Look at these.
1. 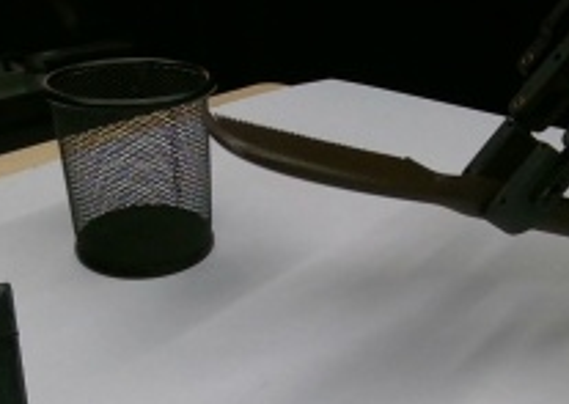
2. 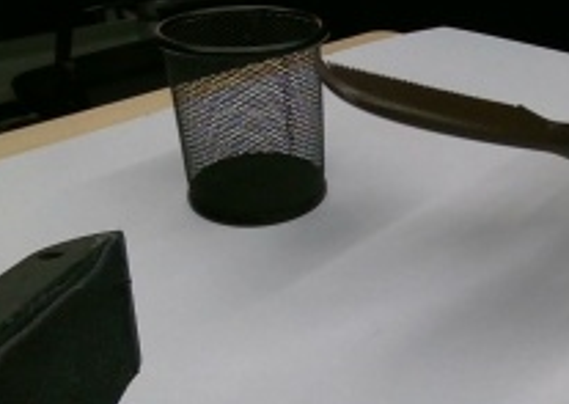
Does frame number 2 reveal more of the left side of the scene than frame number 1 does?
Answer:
Yes.
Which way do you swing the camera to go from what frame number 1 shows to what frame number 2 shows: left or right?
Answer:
Left.
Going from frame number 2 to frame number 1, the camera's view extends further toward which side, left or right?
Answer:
Right.
